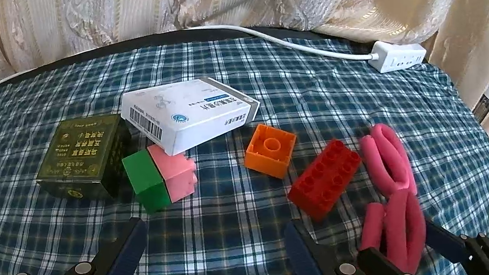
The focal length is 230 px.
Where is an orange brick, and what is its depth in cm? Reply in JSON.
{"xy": [270, 147], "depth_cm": 17.4}
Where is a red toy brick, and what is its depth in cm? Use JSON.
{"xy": [317, 190], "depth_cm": 14.8}
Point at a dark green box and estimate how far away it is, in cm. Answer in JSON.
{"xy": [83, 159], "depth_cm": 15.3}
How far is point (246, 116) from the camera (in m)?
0.195
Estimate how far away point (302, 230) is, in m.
0.101
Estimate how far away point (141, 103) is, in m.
0.152
